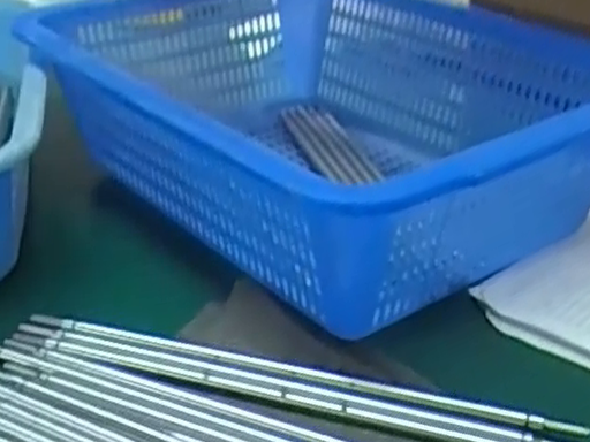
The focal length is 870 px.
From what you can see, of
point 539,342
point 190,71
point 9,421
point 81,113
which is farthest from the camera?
point 190,71

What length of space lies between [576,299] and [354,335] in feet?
0.419

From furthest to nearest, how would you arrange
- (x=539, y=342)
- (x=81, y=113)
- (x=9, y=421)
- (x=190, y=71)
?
(x=190, y=71)
(x=81, y=113)
(x=539, y=342)
(x=9, y=421)

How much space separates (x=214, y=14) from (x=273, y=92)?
84 mm

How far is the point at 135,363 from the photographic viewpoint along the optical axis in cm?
43.0

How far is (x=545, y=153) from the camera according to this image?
409 millimetres

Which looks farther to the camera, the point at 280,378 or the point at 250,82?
the point at 250,82

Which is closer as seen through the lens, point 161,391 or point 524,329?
point 161,391

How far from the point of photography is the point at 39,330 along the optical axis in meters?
0.442

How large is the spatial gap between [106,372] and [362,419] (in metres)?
0.125

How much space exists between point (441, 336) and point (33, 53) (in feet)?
0.976

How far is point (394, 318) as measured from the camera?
0.449 meters

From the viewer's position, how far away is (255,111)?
0.726m

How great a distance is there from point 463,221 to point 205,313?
0.145m

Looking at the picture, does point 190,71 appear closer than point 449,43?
No

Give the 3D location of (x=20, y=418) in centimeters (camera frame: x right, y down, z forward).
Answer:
(-12.1, 8.7, 38.3)

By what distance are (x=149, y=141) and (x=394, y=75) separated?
0.209m

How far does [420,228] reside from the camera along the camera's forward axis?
410 mm

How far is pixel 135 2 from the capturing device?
62.1cm

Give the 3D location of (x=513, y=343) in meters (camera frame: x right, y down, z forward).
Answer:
(0.114, 0.064, 0.452)

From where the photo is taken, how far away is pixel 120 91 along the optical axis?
47.0 cm

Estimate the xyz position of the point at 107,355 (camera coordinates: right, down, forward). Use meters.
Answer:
(-0.093, 0.067, 0.432)

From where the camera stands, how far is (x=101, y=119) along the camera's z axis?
54.9cm
